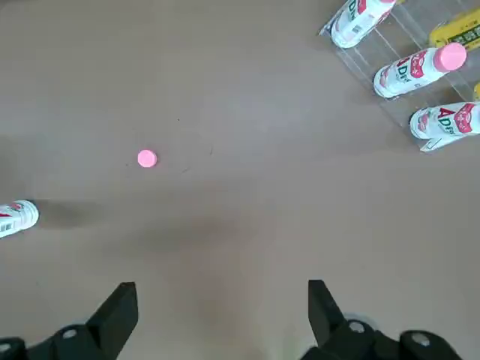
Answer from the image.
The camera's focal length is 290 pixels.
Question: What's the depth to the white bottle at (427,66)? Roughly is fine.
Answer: 18 inches

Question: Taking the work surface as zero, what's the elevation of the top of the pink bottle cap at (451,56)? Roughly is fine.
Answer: 8 inches

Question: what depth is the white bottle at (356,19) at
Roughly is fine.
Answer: 19 inches

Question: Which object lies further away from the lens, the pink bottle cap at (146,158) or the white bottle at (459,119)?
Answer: the pink bottle cap

